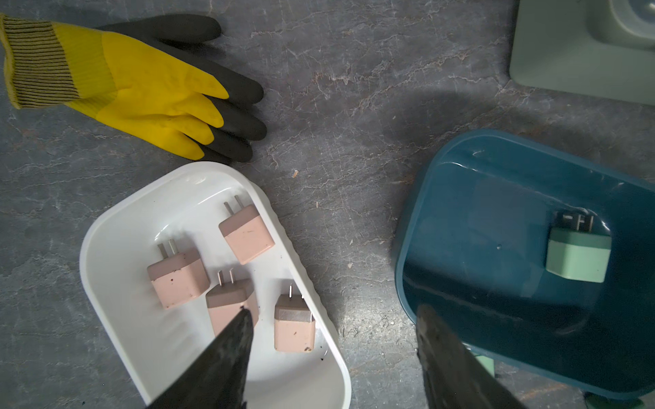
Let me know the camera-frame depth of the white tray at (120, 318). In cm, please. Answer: Roughly 19.8 cm.
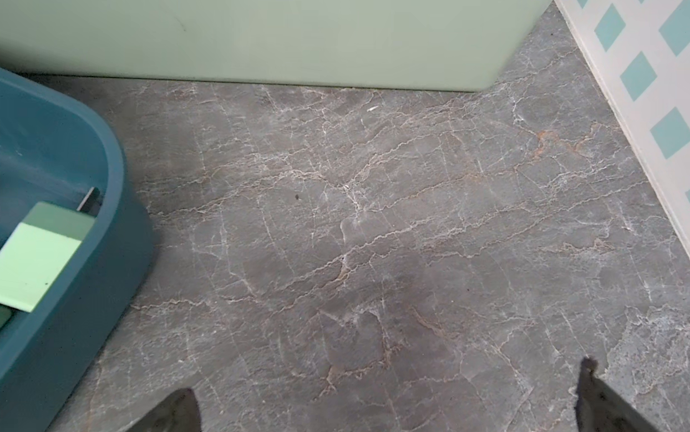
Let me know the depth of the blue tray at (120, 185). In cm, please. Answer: Roughly 16.2 cm.
